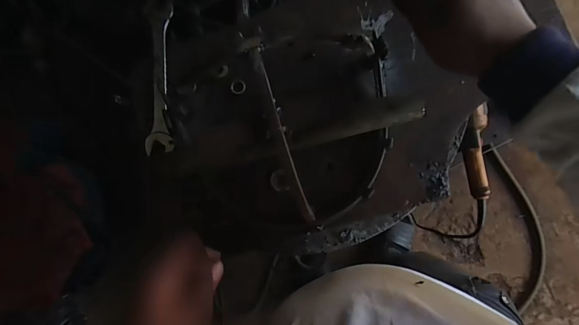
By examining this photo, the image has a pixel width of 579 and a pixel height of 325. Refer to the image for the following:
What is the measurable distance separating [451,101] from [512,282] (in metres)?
0.976

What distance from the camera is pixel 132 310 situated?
0.298 meters

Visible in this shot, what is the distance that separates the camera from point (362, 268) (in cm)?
31.9

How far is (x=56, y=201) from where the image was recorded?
93.9cm

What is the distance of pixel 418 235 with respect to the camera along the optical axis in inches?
46.10

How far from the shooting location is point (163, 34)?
18.54 inches

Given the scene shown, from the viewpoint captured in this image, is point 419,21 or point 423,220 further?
point 423,220

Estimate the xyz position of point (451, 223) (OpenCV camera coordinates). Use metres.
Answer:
(0.532, 0.201, 1.173)

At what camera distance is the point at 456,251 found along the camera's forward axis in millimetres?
1157

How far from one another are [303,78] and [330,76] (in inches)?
1.30

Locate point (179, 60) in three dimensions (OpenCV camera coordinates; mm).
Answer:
(-143, -133, 466)

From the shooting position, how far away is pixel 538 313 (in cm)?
109.4

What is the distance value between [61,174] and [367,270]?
3.135 ft

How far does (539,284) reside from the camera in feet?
3.600

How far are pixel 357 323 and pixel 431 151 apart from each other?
0.779 feet

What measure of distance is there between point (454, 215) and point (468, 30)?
102.9 cm

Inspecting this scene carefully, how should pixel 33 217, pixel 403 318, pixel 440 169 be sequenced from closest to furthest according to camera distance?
pixel 403 318, pixel 440 169, pixel 33 217

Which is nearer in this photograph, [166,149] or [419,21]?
[419,21]

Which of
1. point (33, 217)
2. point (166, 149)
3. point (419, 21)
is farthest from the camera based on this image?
point (33, 217)

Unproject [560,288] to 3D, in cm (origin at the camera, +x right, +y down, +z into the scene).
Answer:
(81.7, 38.1, 108.1)

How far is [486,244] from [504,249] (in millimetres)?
53

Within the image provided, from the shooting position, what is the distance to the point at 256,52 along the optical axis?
32.7 centimetres

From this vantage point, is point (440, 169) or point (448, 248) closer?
point (440, 169)
